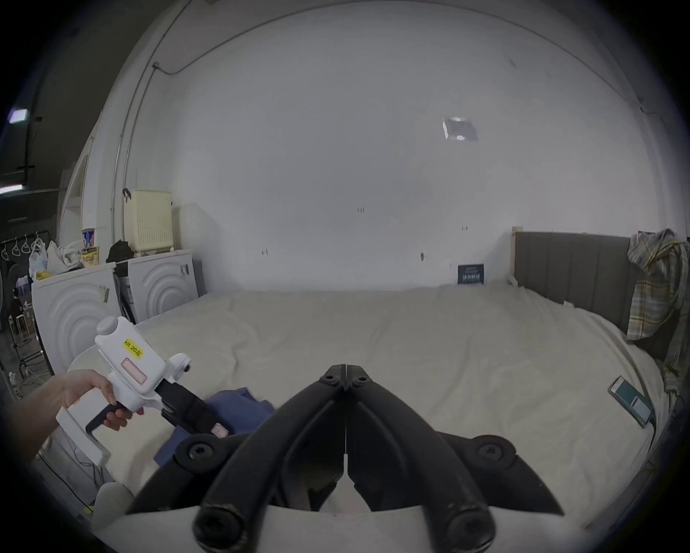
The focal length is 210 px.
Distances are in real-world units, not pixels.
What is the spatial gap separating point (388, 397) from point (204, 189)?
5.923 ft

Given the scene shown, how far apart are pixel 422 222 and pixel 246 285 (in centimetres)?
121.8

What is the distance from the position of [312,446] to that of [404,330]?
1.992 ft

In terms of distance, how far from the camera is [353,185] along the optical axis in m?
1.129

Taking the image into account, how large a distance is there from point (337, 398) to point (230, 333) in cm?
71.0

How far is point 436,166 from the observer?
1.025 metres

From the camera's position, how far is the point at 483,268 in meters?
1.082

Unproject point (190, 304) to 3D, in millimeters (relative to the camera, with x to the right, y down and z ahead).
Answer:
(-903, 164, 998)

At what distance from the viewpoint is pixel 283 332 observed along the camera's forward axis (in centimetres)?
66.4

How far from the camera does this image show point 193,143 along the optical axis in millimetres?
1247

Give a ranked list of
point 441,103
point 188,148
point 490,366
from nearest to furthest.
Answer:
point 490,366 → point 441,103 → point 188,148

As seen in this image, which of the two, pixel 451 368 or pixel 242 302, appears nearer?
pixel 451 368

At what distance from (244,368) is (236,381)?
55 mm

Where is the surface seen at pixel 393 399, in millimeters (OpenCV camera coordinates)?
(19, 50, 74)

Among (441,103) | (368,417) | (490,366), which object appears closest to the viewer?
(368,417)

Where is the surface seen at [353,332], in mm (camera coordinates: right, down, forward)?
(25, 175, 642)

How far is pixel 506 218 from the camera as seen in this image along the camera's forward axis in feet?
3.275

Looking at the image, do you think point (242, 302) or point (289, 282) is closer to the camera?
point (242, 302)

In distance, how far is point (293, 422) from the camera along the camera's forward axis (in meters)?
0.059

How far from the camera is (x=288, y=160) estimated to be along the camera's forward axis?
1161mm

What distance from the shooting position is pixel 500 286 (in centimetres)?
92.5

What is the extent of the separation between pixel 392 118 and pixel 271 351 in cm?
134.1
